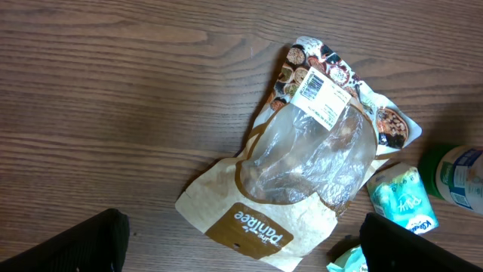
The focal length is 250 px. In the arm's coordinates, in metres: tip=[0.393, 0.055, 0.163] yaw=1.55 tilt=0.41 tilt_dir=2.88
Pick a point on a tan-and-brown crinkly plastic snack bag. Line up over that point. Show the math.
Tan-and-brown crinkly plastic snack bag: at (266, 202)
Going straight down, the gripper lands at: (226, 162)
Offset right in the picture: about 0.036 m
Offset up in the picture: about -0.033 m
Picture right, in the arm's axes = (cos(yaw), sin(yaw)) = (cos(1.55), sin(1.55)) = (0.021, 1.000)
Picture up, in the arm's axes = (-sin(yaw), cos(yaw)) = (-1.000, 0.021)
Move = offset right * picture right + offset up * picture up = 0.036 * (0.021, 1.000) + (-0.033) * (-1.000, 0.021) = (0.034, 0.035) m
New position = tip + move = (0.393, 0.055) + (0.034, 0.035) = (0.427, 0.090) m
Distance to move = sqrt(0.034^2 + 0.035^2) = 0.049 m
Lined up before the move (within 0.02 m)? 0.049 >= 0.02, so no
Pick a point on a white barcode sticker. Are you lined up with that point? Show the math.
White barcode sticker: at (321, 98)
Going straight down, the gripper lands at: (226, 162)
Offset right in the picture: about 0.085 m
Offset up in the picture: about 0.062 m
Picture right, in the arm's axes = (cos(yaw), sin(yaw)) = (cos(1.55), sin(1.55)) = (0.021, 1.000)
Picture up, in the arm's axes = (-sin(yaw), cos(yaw)) = (-1.000, 0.021)
Move = offset right * picture right + offset up * picture up = 0.085 * (0.021, 1.000) + 0.062 * (-1.000, 0.021) = (-0.060, 0.086) m
New position = tip + move = (0.393, 0.055) + (-0.060, 0.086) = (0.333, 0.141) m
Distance to move = sqrt((-0.060)^2 + 0.086^2) = 0.105 m
Lined up (within 0.02 m)? 0.105 >= 0.02, so no
